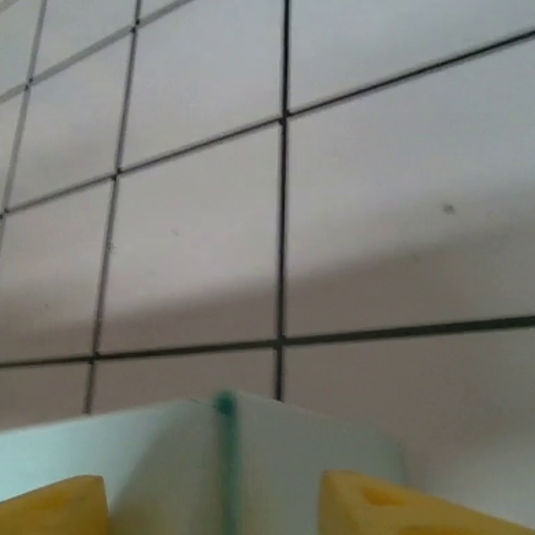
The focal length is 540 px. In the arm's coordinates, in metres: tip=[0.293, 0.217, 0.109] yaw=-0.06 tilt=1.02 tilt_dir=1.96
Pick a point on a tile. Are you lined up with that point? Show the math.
Tile: pixel (193, 253)
Where the gripper would land if lowered straight down: (212, 503)
Gap right in the image ≈ -0.071 m
Gap up in the image ≈ 0.112 m
Image right, in the arm's axes = (cos(yaw), sin(yaw)) = (cos(-0.06), sin(-0.06)) = (0.998, -0.060)
Image up, in the arm's axes = (-sin(yaw), cos(yaw)) = (0.060, 0.998)
Move = gap right × image right + gap up × image up = -0.071 × (0.998, -0.060) + 0.112 × (0.060, 0.998) = (-0.064, 0.116) m
New position = tip + move = (0.293, 0.217) + (-0.064, 0.116) = (0.229, 0.333) m
Distance to move = √((-0.064)² + 0.116²) = 0.132 m
Lined up (within 0.02 m)? 0.132 ≥ 0.02, so no
